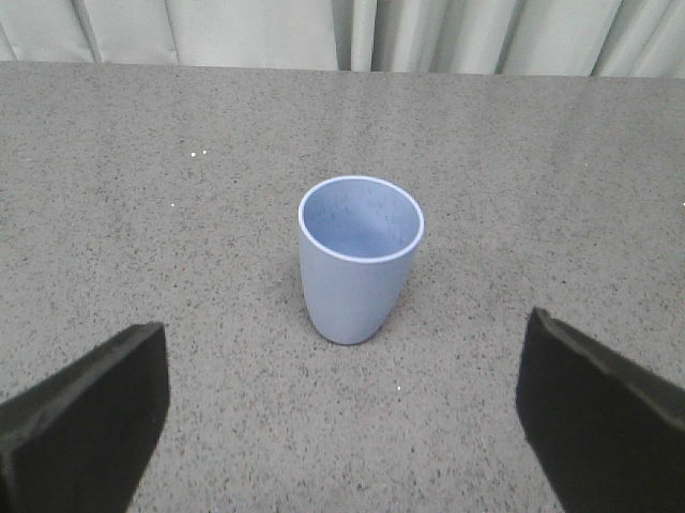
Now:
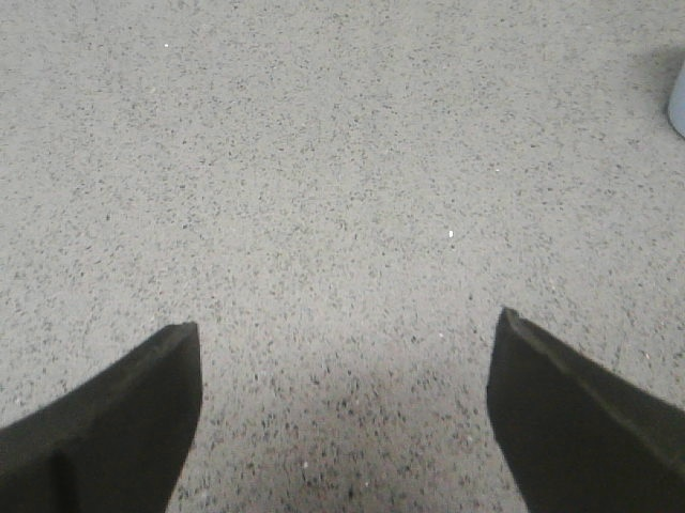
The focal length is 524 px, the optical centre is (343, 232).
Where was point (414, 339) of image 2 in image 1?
[360, 486]
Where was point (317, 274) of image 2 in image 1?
[277, 415]
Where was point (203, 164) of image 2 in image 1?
[188, 306]
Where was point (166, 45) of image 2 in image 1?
[170, 202]
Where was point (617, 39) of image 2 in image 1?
[540, 237]
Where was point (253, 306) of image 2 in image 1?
[215, 442]
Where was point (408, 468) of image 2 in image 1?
out of view
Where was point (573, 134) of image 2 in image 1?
[504, 311]
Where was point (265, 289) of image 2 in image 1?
[229, 426]
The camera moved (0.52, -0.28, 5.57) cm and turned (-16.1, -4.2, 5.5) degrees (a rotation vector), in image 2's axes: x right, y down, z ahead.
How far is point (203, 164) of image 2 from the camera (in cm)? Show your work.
In image 1: (188, 306)
Lens distortion: small
With the camera's turn undone = (188, 306) rotated by (16.1, 4.2, -5.5) degrees = (230, 170)
Disparity in x = 230 - 203 = 27 px
Pixels from centre = 230 - 343 = -113 px
Depth = (focal length * move right - pixels from centre * move ahead) / disparity = (524 * 0.52 - (-113) * 5.57) / 27 = (272.48 - (-629.41)) / 27 = 901.89 / 27 = 33.4 cm
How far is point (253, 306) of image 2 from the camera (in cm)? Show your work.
In image 1: (215, 442)
Lens distortion: small
With the camera's turn undone = (215, 442) rotated by (16.1, 4.2, -5.5) degrees = (275, 292)
Disparity in x = 275 - 253 = 22 px
Pixels from centre = 275 - 343 = -68 px
Depth = (focal length * move right - pixels from centre * move ahead) / disparity = (524 * 0.52 - (-68) * 5.57) / 22 = (272.48 - (-378.76)) / 22 = 651.24 / 22 = 29.6 cm
